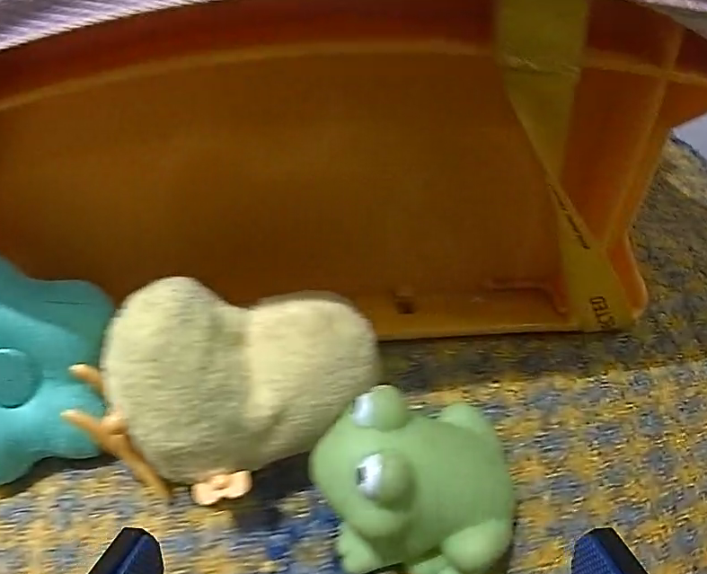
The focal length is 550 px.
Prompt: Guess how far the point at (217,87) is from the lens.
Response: The point at (217,87) sits about 13.8 centimetres away.

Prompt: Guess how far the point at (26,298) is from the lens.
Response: The point at (26,298) sits about 14.9 centimetres away.

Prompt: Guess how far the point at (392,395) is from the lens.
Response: The point at (392,395) sits about 13.2 centimetres away.

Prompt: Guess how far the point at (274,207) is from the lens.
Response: The point at (274,207) sits about 17.3 centimetres away.

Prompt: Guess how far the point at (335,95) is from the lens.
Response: The point at (335,95) sits about 14.5 centimetres away.

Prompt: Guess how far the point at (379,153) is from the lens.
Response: The point at (379,153) sits about 16.2 centimetres away.

